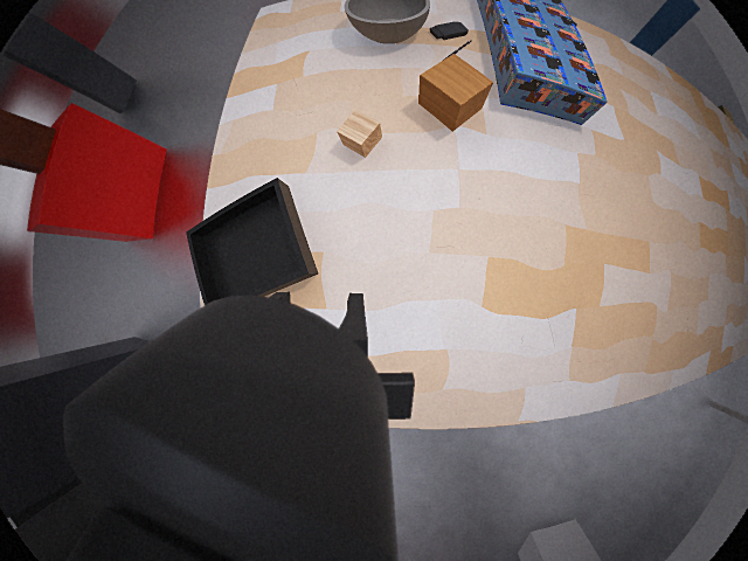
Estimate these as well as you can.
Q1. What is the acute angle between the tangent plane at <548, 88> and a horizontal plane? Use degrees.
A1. 89°.

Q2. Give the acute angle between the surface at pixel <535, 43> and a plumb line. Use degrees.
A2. 90°.

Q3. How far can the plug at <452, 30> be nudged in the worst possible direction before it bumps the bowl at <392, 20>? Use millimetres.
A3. 13 mm.

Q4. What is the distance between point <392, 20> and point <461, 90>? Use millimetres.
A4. 191 mm.

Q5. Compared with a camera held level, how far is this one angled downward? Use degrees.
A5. 84°.

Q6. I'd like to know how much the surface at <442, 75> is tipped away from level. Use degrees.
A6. 0°.

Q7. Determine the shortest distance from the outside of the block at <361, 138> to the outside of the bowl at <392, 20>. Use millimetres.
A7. 116 mm.

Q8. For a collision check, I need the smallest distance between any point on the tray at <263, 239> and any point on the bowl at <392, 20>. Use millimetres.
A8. 203 mm.

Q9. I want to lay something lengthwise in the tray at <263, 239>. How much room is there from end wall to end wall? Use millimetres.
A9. 115 mm.

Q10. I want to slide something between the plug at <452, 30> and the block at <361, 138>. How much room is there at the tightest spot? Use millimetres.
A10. 169 mm.

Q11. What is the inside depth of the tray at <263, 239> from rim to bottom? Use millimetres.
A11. 23 mm.

